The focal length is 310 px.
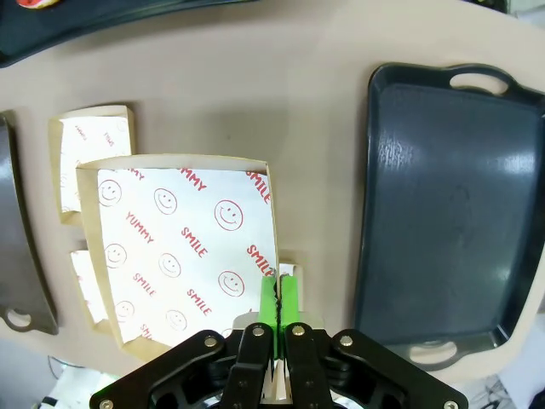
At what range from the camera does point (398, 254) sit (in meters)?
0.357

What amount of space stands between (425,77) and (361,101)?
0.255ft

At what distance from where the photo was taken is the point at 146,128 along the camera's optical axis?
334 millimetres

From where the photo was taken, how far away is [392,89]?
0.300 metres

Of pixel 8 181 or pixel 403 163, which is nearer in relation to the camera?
pixel 403 163

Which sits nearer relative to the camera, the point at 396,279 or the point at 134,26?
the point at 134,26

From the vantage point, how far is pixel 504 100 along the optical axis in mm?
289

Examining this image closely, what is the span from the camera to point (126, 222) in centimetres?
18.0

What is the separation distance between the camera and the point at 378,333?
0.396m

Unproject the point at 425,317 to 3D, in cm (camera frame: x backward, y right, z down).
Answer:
(-38.5, 21.7, 15.1)

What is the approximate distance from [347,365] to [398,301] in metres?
0.328

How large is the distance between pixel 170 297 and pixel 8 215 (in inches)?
16.85

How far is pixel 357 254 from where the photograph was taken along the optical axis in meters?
0.368

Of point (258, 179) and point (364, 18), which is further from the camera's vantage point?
point (364, 18)

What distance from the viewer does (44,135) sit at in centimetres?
34.2

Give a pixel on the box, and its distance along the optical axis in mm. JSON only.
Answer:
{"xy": [183, 247], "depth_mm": 172}

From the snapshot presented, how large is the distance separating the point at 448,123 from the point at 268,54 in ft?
0.710

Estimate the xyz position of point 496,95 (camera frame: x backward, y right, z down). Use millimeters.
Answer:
(-286, 272, -140)
